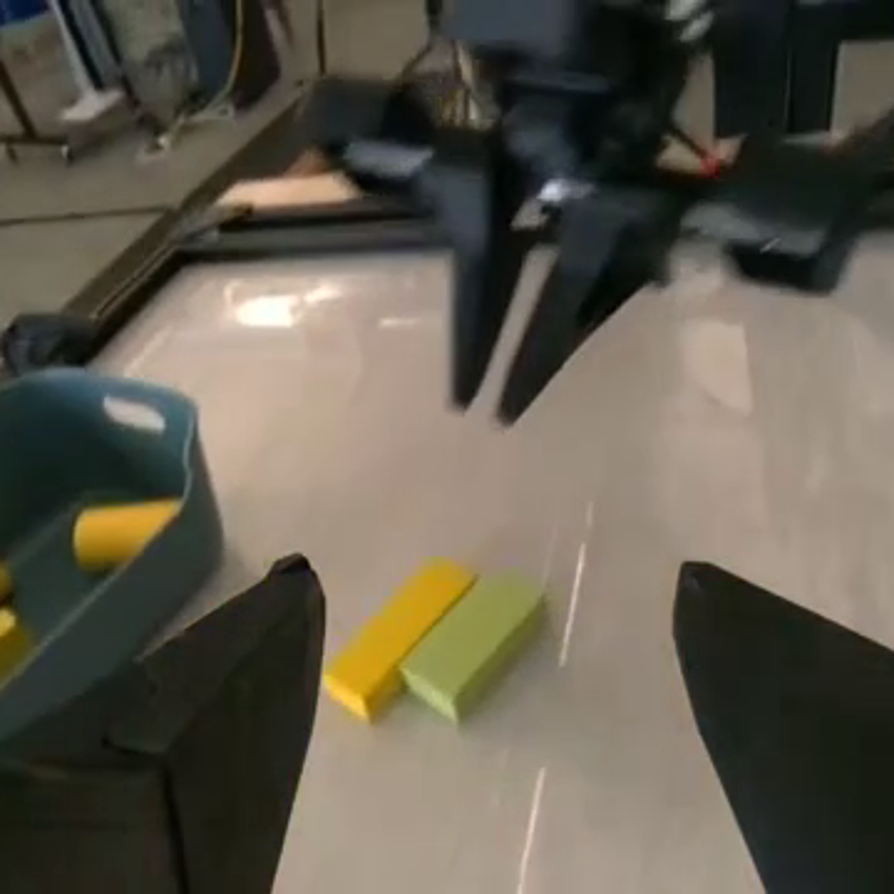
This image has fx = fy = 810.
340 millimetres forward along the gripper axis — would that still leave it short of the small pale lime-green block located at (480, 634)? no
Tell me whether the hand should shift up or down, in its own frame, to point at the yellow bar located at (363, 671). down
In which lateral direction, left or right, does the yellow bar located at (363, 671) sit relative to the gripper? left
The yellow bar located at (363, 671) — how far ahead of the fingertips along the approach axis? 0.178 metres
